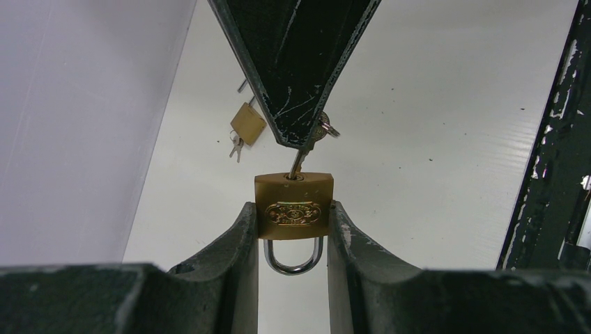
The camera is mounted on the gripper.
Turn the image upside down: which of the silver key seen at [239, 142] or the brass padlock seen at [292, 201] would now appear lower?
The silver key.
Suppose the brass padlock were placed in the silver key seen at [239, 142]'s spot. Would it appear larger in the camera image than it does now?
No.
